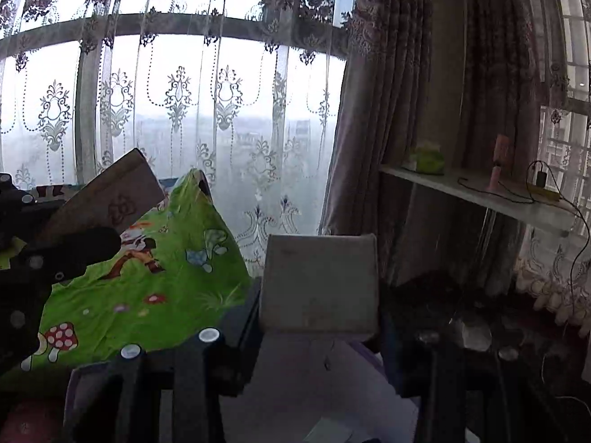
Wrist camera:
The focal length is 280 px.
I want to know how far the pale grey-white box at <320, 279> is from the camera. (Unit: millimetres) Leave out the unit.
107
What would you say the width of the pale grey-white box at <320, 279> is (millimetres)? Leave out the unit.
46
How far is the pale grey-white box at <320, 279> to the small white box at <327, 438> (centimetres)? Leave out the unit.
28.5
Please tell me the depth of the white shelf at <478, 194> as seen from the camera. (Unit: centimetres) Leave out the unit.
67.3
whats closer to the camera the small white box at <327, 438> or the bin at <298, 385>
small white box
